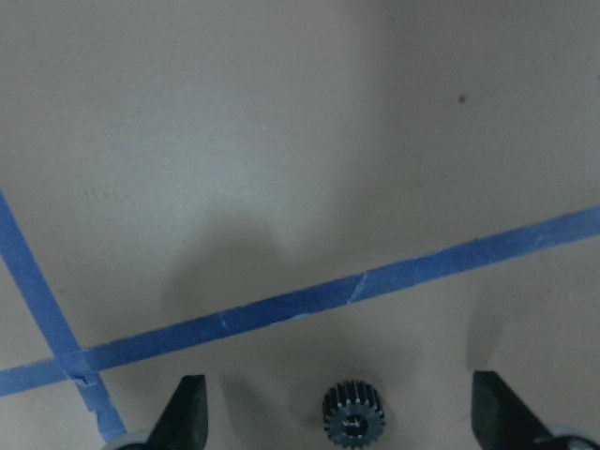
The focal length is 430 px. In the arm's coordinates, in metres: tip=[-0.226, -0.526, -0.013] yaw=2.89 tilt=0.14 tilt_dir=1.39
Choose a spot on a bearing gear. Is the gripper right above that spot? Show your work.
Bearing gear: at (352, 412)
Where the gripper would land: (336, 382)
Gap right in the picture: about 0.006 m
Gap up in the picture: about -0.006 m
Picture right, in the arm's axes = (cos(yaw), sin(yaw)) = (cos(2.89), sin(2.89)) = (-0.969, 0.249)
Picture up, in the arm's axes = (-sin(yaw), cos(yaw)) = (-0.249, -0.969)
Move = gap right * picture right + gap up * picture up = 0.006 * (-0.969, 0.249) + (-0.006) * (-0.249, -0.969) = (-0.004, 0.007) m
Goal = tip + move = (-0.226, -0.526) + (-0.004, 0.007) = (-0.230, -0.519) m
Distance to move = sqrt((-0.004)^2 + 0.007^2) = 0.008 m
Lined up (within 0.02 m)? 0.008 < 0.02, so yes
